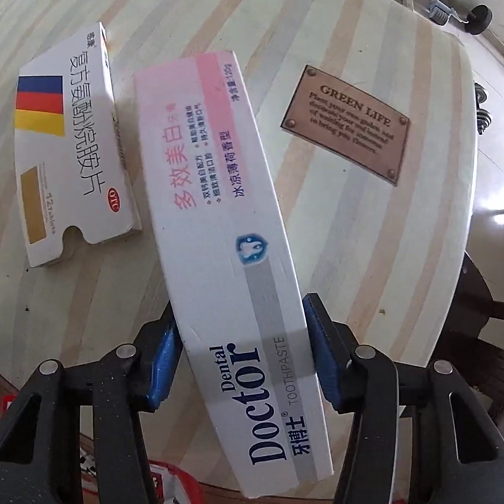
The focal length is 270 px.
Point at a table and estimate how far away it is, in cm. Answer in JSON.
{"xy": [402, 247], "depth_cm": 14.0}
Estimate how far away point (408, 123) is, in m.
0.145
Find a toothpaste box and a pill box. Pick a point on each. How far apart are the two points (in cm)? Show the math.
Toothpaste box: pixel (220, 212), depth ≈ 9.4 cm
Pill box: pixel (70, 158), depth ≈ 12.4 cm
Gap in the image plane ≈ 9.3 cm
Depth gap = 12.4 - 9.4 = 3.0 cm
Straight-line distance = √(gap in the image plane² + depth gap²) = √(9.3² + 3.0²) = 9.8 cm
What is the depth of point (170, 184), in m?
0.094
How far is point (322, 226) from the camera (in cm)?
13.8
